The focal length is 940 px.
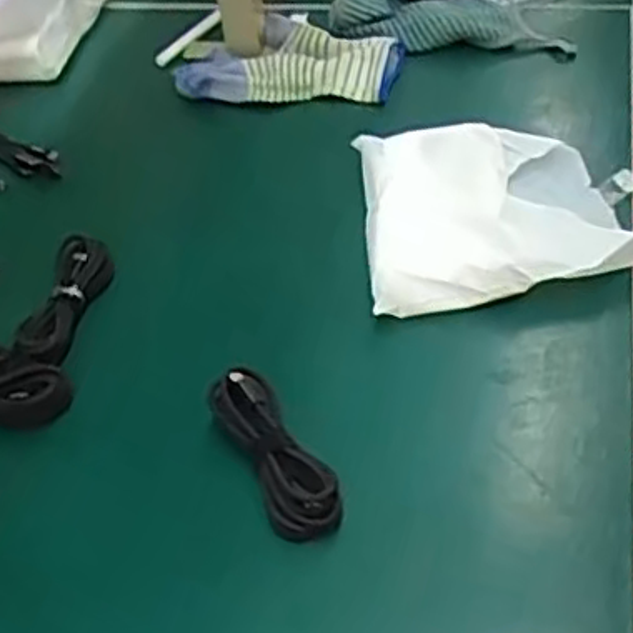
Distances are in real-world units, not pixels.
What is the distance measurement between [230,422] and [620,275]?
25.7 centimetres

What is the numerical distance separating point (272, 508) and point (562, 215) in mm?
282

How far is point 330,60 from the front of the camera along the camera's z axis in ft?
2.559

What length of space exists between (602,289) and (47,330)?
33.8cm

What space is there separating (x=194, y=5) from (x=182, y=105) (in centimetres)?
15.7

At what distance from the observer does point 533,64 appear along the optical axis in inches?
30.89

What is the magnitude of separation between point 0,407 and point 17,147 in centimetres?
29.0

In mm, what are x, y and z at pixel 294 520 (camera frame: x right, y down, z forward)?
(-11, 100, 459)

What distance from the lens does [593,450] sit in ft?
1.550

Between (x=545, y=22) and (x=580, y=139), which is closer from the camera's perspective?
(x=580, y=139)

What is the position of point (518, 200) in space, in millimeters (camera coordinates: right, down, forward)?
(136, -78, 624)

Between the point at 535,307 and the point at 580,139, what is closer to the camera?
the point at 535,307

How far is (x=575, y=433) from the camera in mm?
481

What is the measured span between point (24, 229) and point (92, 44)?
12.08 inches

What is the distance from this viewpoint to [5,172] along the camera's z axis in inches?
28.98

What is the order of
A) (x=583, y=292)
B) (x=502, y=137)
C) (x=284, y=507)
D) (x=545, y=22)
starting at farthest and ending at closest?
(x=545, y=22)
(x=502, y=137)
(x=583, y=292)
(x=284, y=507)

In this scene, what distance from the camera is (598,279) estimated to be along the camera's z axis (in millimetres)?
567

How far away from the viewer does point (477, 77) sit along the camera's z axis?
0.783 metres

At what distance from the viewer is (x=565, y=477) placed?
0.468m

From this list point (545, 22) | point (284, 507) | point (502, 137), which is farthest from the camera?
point (545, 22)

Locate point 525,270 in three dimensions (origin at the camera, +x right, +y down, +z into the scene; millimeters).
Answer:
(124, -27, 549)

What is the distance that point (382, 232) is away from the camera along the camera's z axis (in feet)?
1.954

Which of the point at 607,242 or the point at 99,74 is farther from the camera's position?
the point at 99,74
